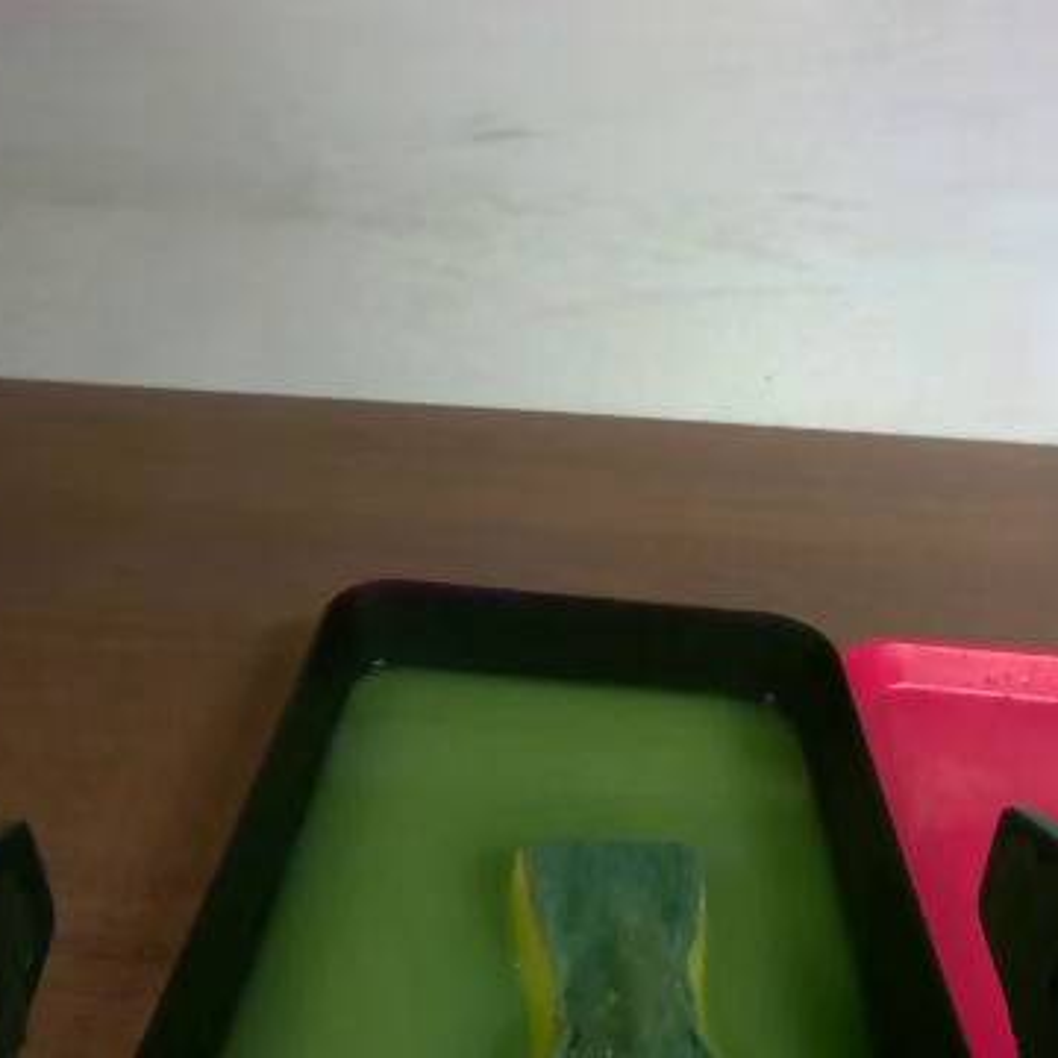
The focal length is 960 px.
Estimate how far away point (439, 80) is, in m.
0.53
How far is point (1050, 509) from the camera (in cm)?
54.3
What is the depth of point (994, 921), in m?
0.09
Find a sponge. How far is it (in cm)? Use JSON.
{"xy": [609, 894], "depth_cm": 26.0}
